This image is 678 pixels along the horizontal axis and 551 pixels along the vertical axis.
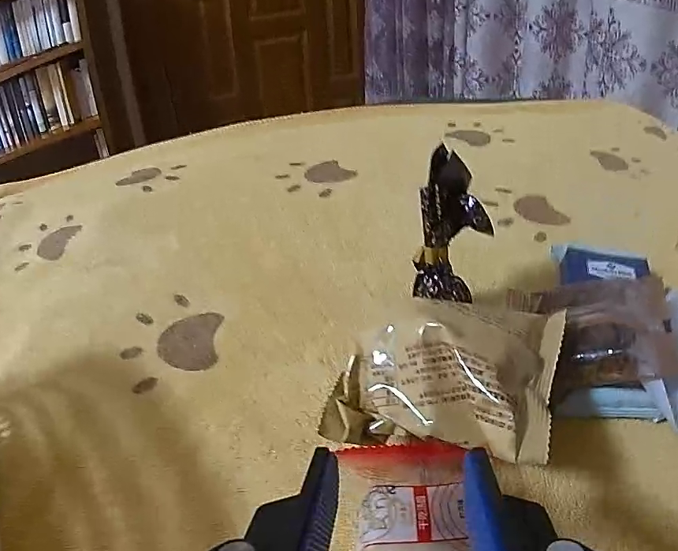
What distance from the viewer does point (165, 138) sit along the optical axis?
1626 millimetres

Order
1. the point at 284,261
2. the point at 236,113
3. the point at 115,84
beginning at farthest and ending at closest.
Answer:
the point at 236,113, the point at 115,84, the point at 284,261

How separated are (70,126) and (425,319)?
153.1cm

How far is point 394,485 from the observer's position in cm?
15.3

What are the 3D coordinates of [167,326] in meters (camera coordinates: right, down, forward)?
(-0.096, 0.026, 0.259)

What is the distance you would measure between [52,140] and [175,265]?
1371 millimetres

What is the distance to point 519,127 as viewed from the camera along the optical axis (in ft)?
1.504

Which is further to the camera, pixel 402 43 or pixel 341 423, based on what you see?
pixel 402 43

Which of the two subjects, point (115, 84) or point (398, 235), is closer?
point (398, 235)

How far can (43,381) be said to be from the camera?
0.228 meters

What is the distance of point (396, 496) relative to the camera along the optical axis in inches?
5.79

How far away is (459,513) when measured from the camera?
0.139m

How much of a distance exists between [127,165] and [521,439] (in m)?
0.434

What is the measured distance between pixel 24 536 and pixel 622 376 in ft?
0.875

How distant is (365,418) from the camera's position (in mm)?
174

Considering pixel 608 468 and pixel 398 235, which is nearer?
pixel 608 468

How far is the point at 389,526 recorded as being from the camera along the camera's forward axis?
13.9cm

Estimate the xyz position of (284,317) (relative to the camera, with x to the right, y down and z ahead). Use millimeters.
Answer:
(-29, 22, 258)

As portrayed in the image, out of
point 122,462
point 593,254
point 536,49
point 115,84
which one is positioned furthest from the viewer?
point 115,84

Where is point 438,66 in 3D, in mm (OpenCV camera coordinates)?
(261, -591, 1254)

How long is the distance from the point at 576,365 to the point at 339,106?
1649 mm

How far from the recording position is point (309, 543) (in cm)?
7.7

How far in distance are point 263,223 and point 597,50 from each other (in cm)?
67.5
